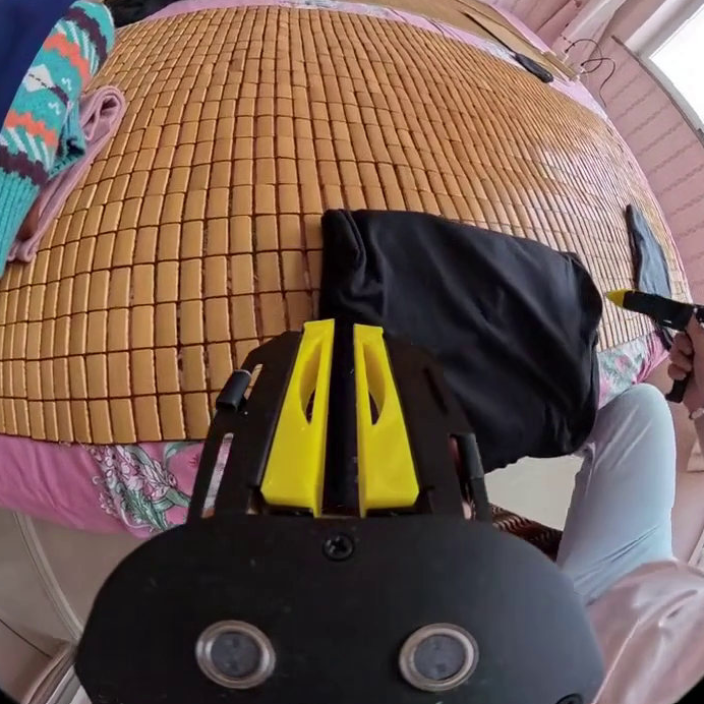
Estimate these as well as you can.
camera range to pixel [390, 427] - 3 in.
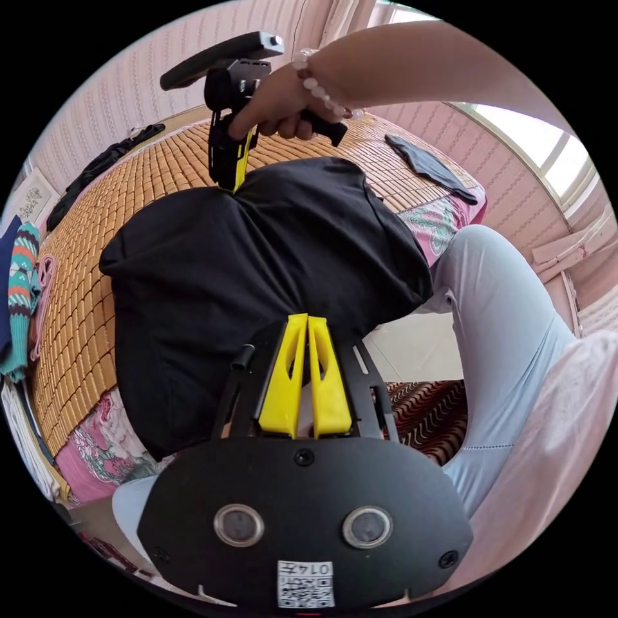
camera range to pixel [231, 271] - 8 in.
